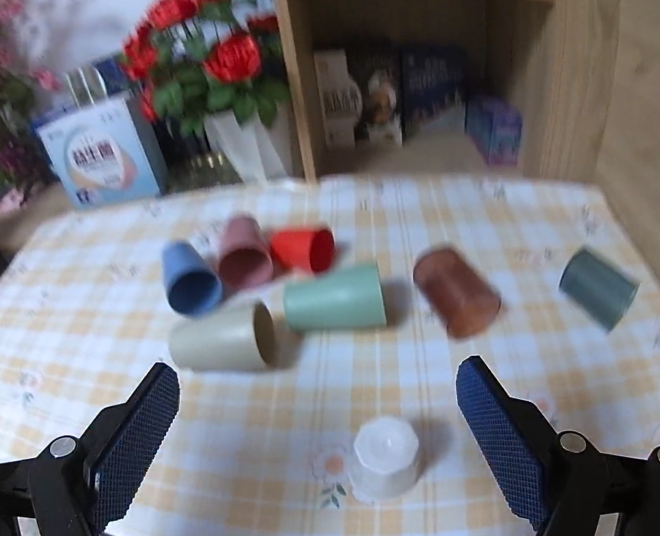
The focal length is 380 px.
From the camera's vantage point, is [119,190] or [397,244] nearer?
[397,244]

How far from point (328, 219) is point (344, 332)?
0.223m

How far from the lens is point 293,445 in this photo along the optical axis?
33.4 cm

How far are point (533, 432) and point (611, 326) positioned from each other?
16.44 inches

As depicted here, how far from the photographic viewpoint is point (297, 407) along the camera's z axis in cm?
36.4

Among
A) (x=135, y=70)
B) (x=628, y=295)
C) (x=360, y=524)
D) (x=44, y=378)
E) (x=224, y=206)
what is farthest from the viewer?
(x=224, y=206)

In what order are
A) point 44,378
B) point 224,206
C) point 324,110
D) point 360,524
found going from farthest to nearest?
point 324,110, point 224,206, point 44,378, point 360,524

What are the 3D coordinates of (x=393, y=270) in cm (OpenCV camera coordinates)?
(8.3, 0.3, 49.5)

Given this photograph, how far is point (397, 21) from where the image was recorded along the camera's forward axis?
28.82 inches

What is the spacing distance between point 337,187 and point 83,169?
0.604 metres

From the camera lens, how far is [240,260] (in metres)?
0.505

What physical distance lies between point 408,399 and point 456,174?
0.500 m

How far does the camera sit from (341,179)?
25.74 inches

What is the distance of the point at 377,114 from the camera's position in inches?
30.25

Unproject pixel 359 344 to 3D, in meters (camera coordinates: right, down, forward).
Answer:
(0.032, 0.085, 0.414)

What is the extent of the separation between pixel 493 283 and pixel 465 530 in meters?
0.305

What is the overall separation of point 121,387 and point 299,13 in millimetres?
616

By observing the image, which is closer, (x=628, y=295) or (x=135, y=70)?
(x=628, y=295)

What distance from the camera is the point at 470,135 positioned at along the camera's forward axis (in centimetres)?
81.3

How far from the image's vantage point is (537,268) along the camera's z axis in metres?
0.468

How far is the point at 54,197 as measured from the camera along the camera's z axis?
2.971 feet

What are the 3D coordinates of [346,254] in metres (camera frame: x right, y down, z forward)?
(0.023, -0.019, 0.527)

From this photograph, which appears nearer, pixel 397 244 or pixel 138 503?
pixel 138 503
